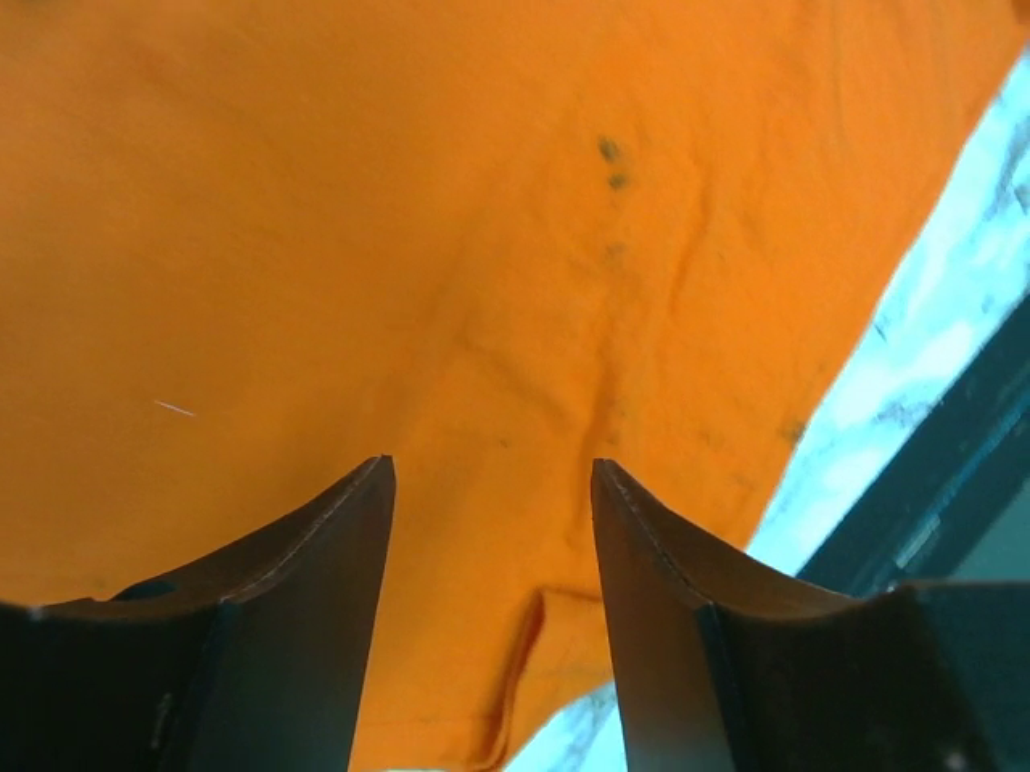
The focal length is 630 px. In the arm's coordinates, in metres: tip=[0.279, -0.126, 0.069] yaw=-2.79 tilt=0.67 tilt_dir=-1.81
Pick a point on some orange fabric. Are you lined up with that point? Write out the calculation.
Orange fabric: pixel (499, 245)
Spot straight below the gripper: (430, 404)
Offset right in the picture: about 0.024 m
Offset up in the picture: about 0.047 m
Picture right, in the arm's axes = (cos(yaw), sin(yaw)) = (cos(-2.79), sin(-2.79)) = (-0.939, -0.344)
Picture up, in the arm's axes = (-sin(yaw), cos(yaw)) = (0.344, -0.939)
Move = offset right * picture right + offset up * picture up = 0.024 * (-0.939, -0.344) + 0.047 * (0.344, -0.939) = (-0.006, -0.052) m
Target = tip + move = (0.279, -0.126) + (-0.006, -0.052) = (0.273, -0.178) m
Distance to move = sqrt((-0.006)^2 + (-0.052)^2) = 0.052 m
Lined up (within 0.02 m)? 0.052 >= 0.02, so no
